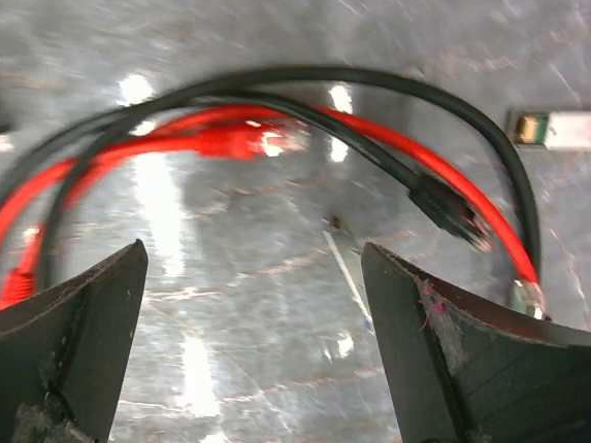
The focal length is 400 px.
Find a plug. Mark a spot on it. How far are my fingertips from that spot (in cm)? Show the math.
Where the fingertips would meet: at (253, 253), depth ≈ 14.9 cm
Plug: at (440, 203), depth ≈ 15.6 cm
Ahead = object depth − fingertip depth = 15.6 − 14.9 = 0.7 cm
Right of the fingertips ≈ 7.3 cm
Down from the fingertips ≈ -1.8 cm
Total distance = √(ahead² + right² + down²) = √(0.7² + 7.3² + (-1.8)²) = 7.6 cm
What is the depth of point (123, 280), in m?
0.124
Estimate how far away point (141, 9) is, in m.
0.153
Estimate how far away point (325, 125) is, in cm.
15.2
